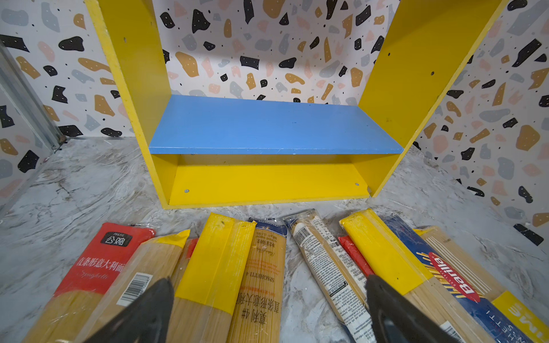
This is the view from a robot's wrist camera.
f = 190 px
Starting your eye at the Barilla pack located at 481,309 in the image and moving it to the red pack located at 103,259, does your gaze move left or right?
Answer:
Left
Is nudging the red pack located at 103,259 to the left in the camera frame the way to close the gap between it and the gripper?
Answer:
No
